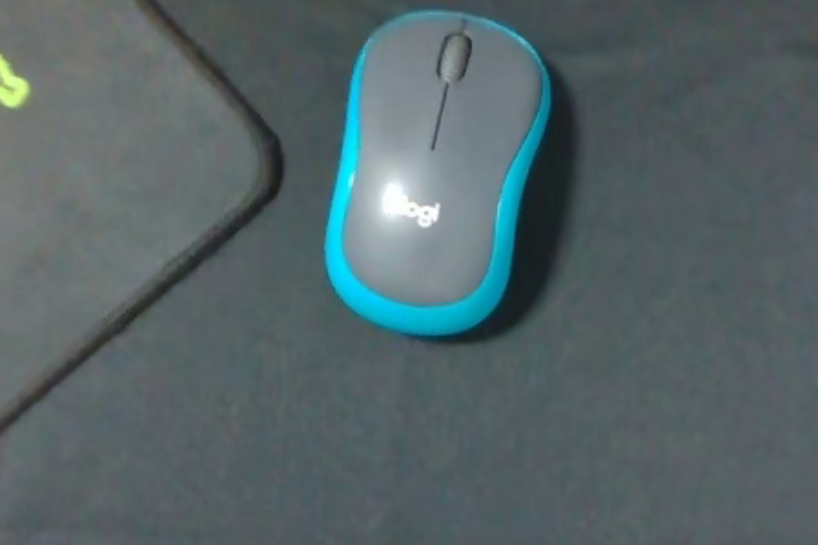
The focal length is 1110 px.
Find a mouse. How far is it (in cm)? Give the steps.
Position in the image: (438, 172)
Edges: (392, 329), (471, 15)
Span in the image = √((471 - 392)² + (329 - 15)²) = 324 px
True span ≈ 9.7 cm
Distance = focal length × true span / span in the image = 1110 × 9.7 / 324 = 33.2 cm
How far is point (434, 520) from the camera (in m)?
0.337
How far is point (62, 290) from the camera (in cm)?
33.9
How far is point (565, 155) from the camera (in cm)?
34.5
